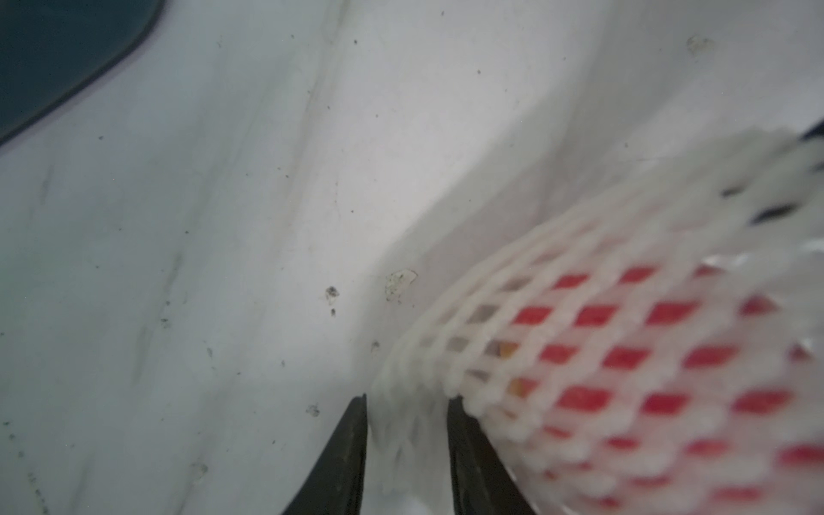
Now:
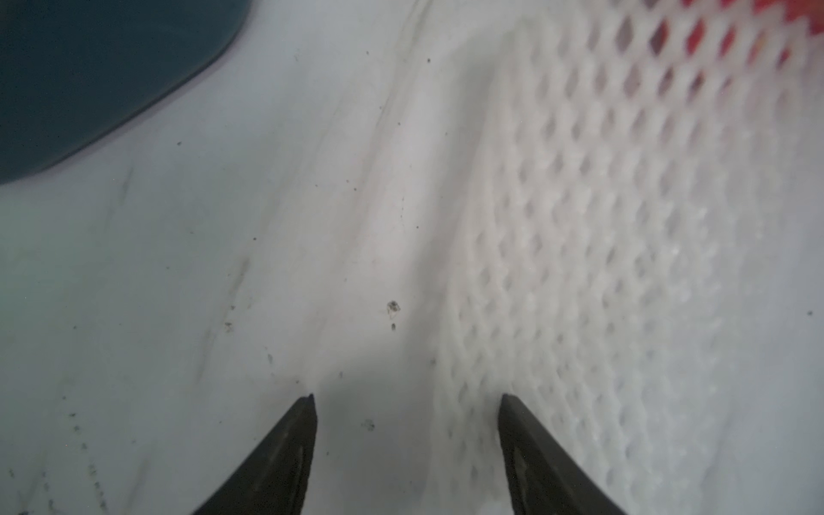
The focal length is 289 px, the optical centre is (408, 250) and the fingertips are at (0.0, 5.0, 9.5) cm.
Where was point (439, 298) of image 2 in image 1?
[378, 282]
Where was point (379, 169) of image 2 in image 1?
[310, 155]
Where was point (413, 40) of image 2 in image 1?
[338, 21]
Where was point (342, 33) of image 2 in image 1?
[265, 16]
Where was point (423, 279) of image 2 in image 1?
[360, 263]
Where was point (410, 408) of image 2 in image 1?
[354, 391]
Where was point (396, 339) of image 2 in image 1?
[336, 324]
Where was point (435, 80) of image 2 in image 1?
[363, 62]
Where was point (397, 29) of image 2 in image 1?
[321, 11]
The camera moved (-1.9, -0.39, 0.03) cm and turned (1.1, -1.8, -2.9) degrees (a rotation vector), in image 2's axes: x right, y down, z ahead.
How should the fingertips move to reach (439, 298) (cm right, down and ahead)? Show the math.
Same point in image 1: (378, 282)
Lens distortion: small
With the camera's turn undone = (378, 282) rotated by (-1.1, 1.8, 2.9) degrees = (385, 286)
Parallax in x = 385 - 439 = -54 px
Pixels from centre = 385 - 408 = -23 px
Depth = (focal length * move right - pixels from centre * move ahead) / parallax = (289 * (-1.9) - (-23) * 0.03) / (-54) = (-549.1 - (-0.69)) / (-54) = -548.41 / (-54) = 10.2 cm
Right of the camera = (x - centre x) * depth / focal length = (439 - 408) * 10.2 / 289 = 1.1 cm
Down from the camera = (y - centre y) * depth / focal length = (298 - 250) * 10.2 / 289 = 1.7 cm
From the fingertips = (right, down, depth) - fingertips = (1.1, 1.7, 10.2) - (0.0, 5.0, 9.5) = (1.1, -3.3, 0.7) cm
Would the fingertips close on that exact spot? no
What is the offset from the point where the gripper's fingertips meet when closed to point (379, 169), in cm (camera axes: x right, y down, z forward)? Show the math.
Same point in image 1: (310, 155)
Lens distortion: small
With the camera's turn undone = (310, 155) rotated by (-1.1, 1.8, 2.9) degrees = (325, 157)
Parallax in x = 325 - 379 = -54 px
Pixels from centre = 325 - 408 = -83 px
Depth = (focal length * move right - pixels from centre * move ahead) / parallax = (289 * (-1.9) - (-83) * 0.03) / (-54) = (-549.1 - (-2.49)) / (-54) = -546.61 / (-54) = 10.1 cm
Right of the camera ~ -1.0 cm
Down from the camera ~ -2.6 cm
From the fingertips = (right, down, depth) - fingertips = (-1.0, -2.6, 10.1) - (0.0, 5.0, 9.5) = (-1.0, -7.6, 0.6) cm
Would the fingertips close on that exact spot? no
